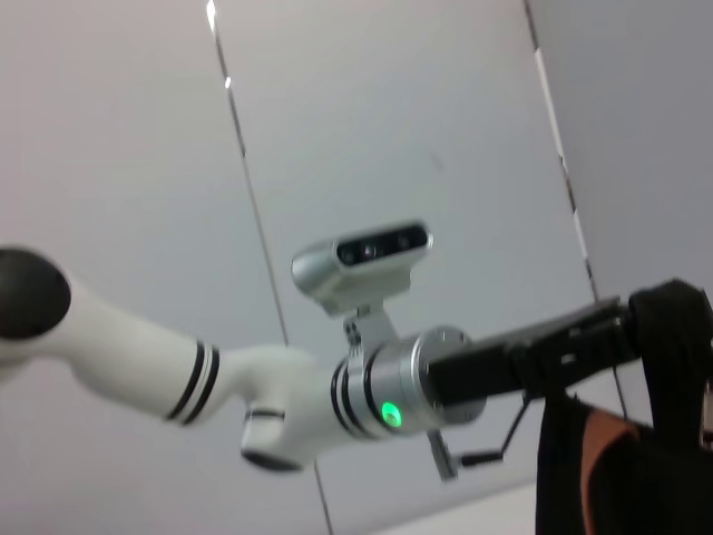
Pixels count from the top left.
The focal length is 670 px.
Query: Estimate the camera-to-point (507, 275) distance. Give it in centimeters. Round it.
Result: About 92 cm.
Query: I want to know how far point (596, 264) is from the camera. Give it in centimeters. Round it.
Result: About 94 cm.
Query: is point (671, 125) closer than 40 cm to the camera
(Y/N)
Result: N.
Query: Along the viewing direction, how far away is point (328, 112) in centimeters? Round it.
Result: About 87 cm.
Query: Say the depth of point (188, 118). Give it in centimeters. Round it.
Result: About 85 cm.
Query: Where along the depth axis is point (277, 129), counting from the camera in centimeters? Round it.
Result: About 86 cm.
